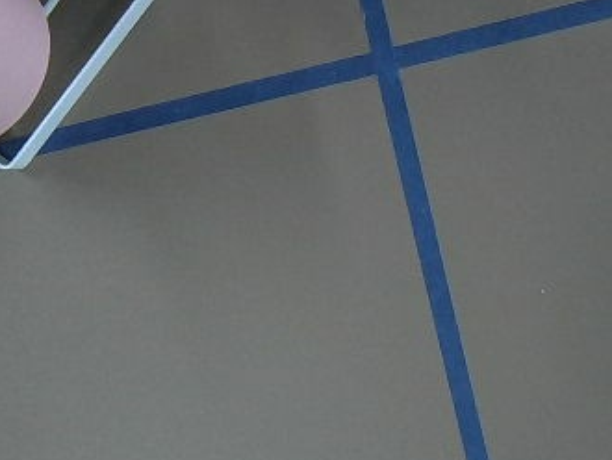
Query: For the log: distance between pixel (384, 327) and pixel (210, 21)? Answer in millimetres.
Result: 157
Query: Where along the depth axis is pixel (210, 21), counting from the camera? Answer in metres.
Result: 0.388
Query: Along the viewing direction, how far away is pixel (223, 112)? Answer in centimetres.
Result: 39.0
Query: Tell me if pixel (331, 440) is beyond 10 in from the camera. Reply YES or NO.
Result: YES
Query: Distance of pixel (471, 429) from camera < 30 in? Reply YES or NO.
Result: YES
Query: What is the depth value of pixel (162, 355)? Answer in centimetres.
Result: 40.0
